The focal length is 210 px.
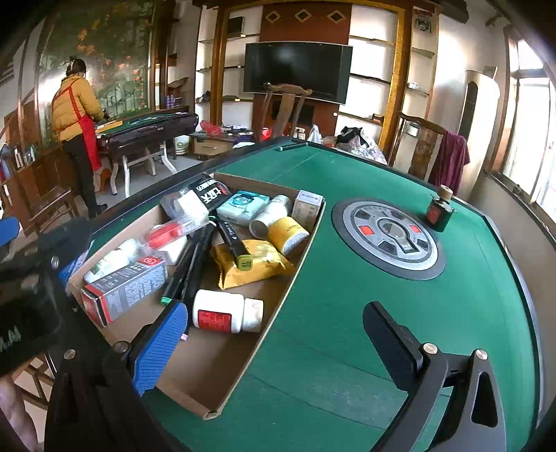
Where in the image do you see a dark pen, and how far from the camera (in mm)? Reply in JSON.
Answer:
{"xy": [292, 147], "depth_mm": 656}

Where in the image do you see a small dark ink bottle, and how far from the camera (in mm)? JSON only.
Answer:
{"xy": [439, 213], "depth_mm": 339}

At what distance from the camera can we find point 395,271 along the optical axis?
0.257 metres

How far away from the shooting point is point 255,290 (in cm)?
21.5

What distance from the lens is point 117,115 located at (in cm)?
195.3

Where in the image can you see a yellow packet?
[256,262]

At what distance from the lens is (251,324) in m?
0.159

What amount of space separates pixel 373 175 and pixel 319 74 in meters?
1.873

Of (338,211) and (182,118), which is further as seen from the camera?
(182,118)

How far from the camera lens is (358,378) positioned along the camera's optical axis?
0.492 feet

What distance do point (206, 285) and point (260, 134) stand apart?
1.014 meters

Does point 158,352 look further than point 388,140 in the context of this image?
No

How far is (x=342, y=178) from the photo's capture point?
492mm

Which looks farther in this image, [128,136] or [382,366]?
[128,136]

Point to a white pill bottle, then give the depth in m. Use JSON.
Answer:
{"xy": [227, 310], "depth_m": 0.158}

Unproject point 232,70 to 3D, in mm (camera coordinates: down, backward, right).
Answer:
(-2231, -2106, -553)

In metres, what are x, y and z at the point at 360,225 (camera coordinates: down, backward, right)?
(-0.024, -0.334, 0.142)

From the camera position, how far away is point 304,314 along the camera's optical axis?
203 mm

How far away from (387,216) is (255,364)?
13.80 inches

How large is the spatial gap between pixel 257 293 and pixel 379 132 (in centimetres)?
229.8

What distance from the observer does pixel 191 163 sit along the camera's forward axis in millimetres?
2440

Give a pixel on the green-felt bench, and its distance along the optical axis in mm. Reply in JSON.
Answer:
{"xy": [365, 296], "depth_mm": 225}
